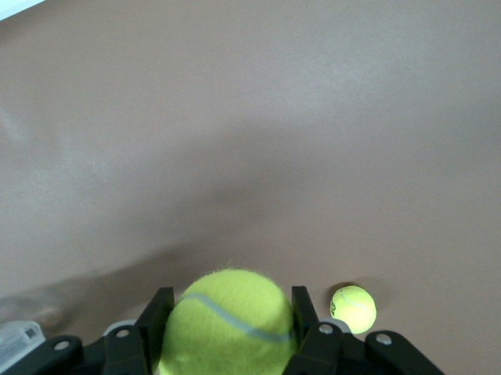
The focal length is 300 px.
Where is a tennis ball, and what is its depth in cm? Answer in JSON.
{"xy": [230, 324], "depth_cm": 12.2}
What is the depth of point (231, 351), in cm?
11.7
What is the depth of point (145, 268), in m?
0.512
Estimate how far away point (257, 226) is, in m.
0.477
